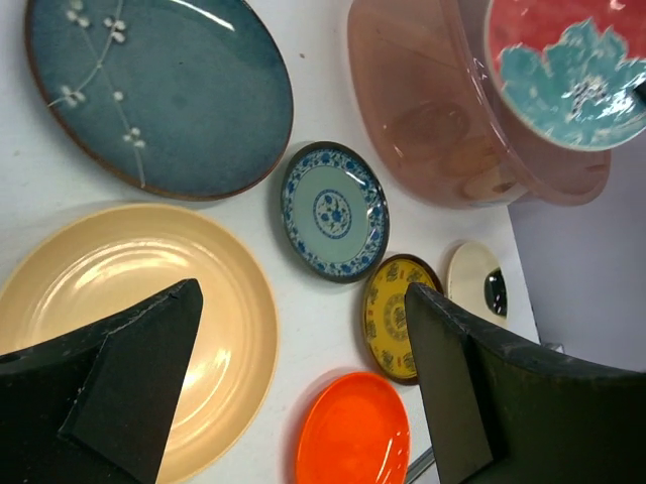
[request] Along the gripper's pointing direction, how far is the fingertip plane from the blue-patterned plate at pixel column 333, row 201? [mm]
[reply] 228 mm
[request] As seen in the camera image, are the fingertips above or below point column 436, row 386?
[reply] above
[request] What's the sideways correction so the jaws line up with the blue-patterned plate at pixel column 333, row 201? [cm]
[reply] 2.3 cm to the right
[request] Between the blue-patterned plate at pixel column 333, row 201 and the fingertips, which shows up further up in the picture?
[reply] the blue-patterned plate at pixel column 333, row 201
